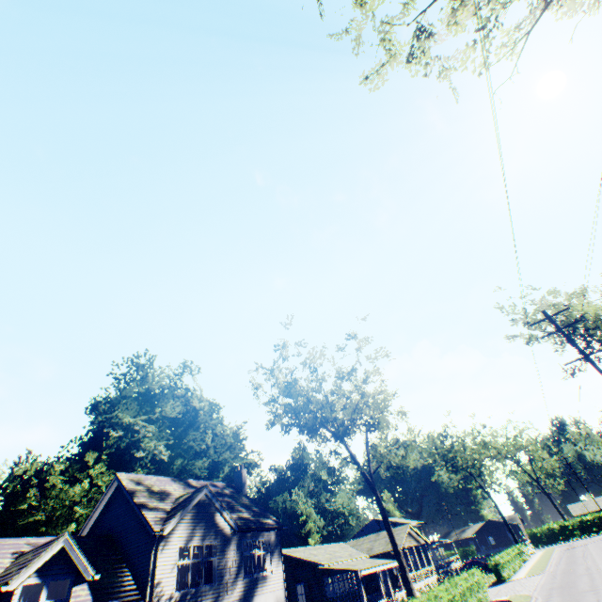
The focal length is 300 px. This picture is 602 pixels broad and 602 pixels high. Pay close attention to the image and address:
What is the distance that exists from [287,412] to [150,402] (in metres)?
27.6

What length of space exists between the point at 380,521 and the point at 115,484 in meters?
56.0

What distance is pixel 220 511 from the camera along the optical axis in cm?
1952

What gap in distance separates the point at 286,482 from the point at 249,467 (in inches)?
832

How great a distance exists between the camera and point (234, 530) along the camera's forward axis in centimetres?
1969

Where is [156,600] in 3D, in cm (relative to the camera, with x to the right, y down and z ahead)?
(-712, 1477, 1484)

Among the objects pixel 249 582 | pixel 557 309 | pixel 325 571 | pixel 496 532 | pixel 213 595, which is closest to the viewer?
pixel 213 595

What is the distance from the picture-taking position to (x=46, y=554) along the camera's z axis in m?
12.4

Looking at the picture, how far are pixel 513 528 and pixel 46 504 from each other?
97.8m

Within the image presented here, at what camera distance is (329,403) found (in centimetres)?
2973

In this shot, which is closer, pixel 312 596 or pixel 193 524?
pixel 193 524

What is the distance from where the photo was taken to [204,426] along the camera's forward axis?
53438 mm

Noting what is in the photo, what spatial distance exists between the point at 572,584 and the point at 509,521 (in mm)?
71853

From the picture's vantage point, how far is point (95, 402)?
51.3 m

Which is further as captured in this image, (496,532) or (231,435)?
(496,532)

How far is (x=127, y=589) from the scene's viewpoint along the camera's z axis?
15.3 metres

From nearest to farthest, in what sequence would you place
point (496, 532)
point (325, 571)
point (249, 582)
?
point (249, 582) → point (325, 571) → point (496, 532)

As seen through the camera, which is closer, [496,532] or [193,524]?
[193,524]

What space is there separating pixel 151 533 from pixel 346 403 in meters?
17.4

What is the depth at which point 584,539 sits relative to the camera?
54844mm

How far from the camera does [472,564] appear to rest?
40188 millimetres

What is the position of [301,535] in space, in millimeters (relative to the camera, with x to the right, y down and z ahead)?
(90, 45003, 57719)

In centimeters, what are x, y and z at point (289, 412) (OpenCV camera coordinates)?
(-112, 1060, 2862)
